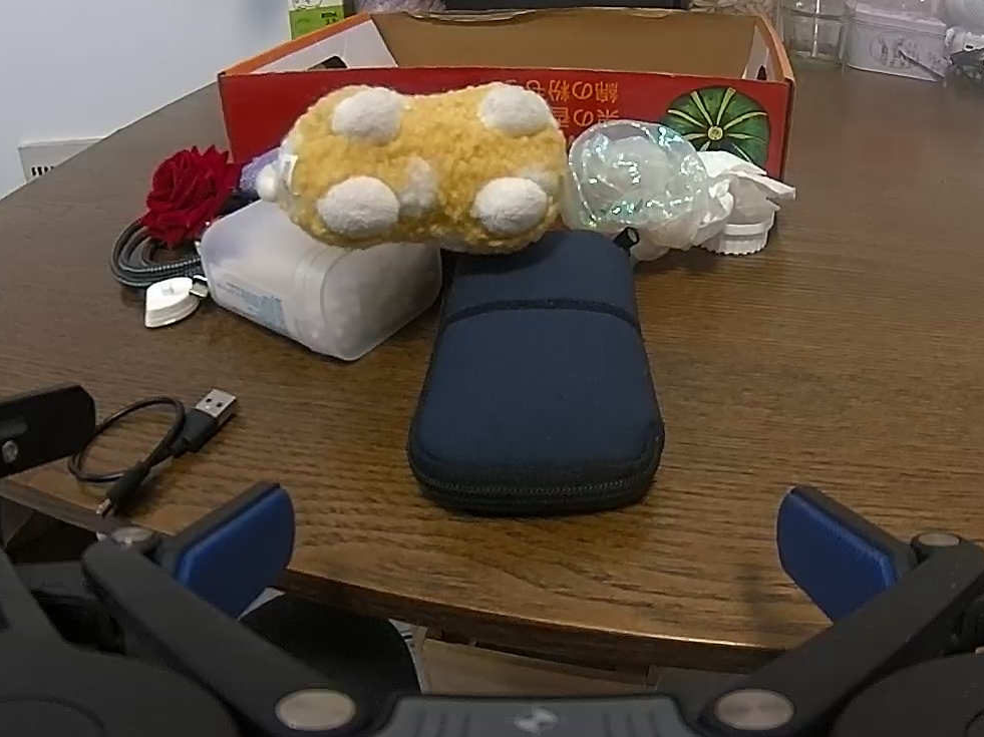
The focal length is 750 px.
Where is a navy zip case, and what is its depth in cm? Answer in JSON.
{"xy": [537, 374], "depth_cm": 22.5}
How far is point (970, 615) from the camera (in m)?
0.077
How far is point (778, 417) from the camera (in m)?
0.243
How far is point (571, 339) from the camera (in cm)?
23.8
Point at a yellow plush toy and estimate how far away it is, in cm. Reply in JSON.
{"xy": [427, 167], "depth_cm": 24.0}
